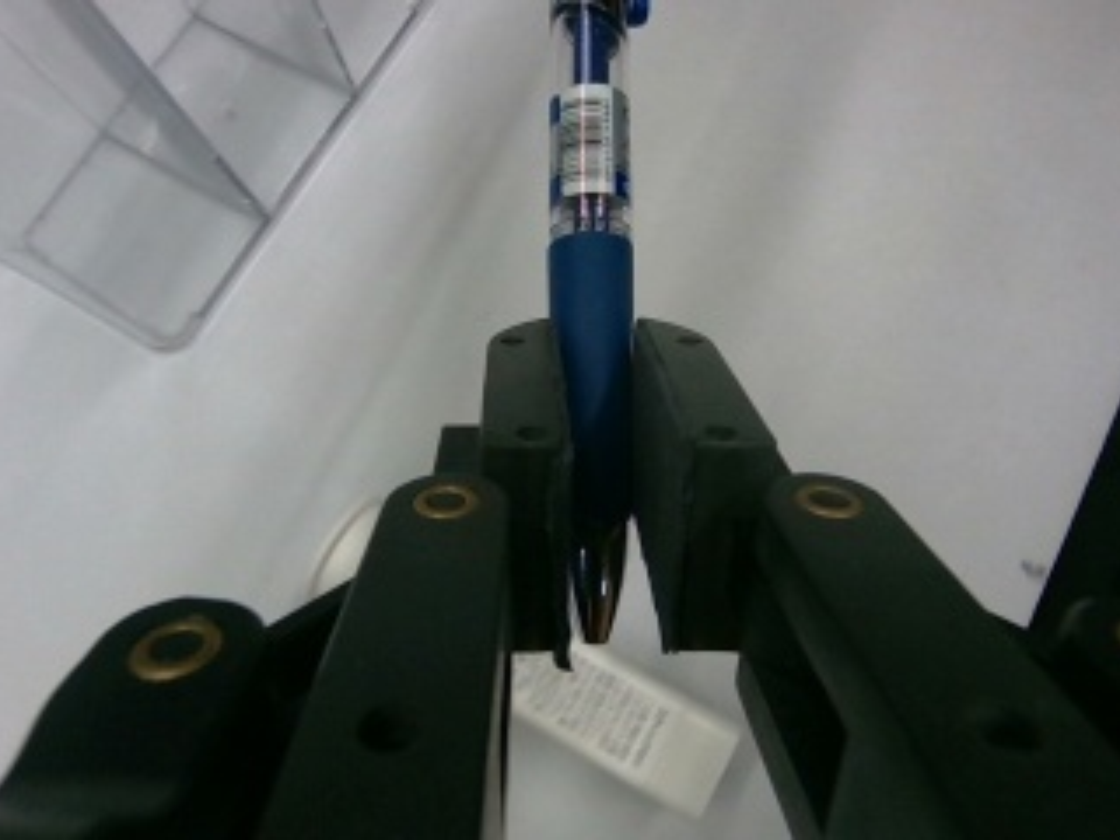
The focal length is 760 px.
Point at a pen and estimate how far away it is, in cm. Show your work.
Location: (589, 264)
Edge pixels: (550, 321), (630, 322)
Span in the image = sqrt((630 - 550)**2 + (322 - 321)**2) = 80 px
True span ~ 1.0 cm
Distance = focal length * true span / span in the image = 760 * 1.0 / 80 = 9.5 cm
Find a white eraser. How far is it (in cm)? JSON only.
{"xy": [621, 726], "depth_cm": 14.5}
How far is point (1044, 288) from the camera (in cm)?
18.0
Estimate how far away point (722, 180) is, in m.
0.192
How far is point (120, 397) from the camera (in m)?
0.190
